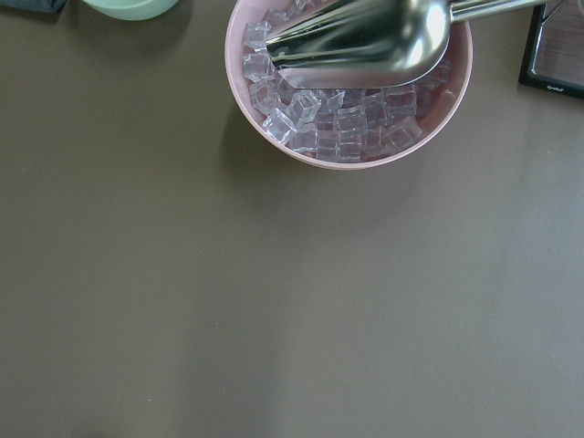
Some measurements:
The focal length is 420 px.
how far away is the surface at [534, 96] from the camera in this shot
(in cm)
roughly 42.6 cm
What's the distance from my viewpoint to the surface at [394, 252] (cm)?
roughly 41.0 cm
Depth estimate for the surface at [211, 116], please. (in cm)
roughly 43.4 cm
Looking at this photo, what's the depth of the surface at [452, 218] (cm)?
roughly 41.2 cm
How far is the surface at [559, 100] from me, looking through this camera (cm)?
roughly 42.5 cm
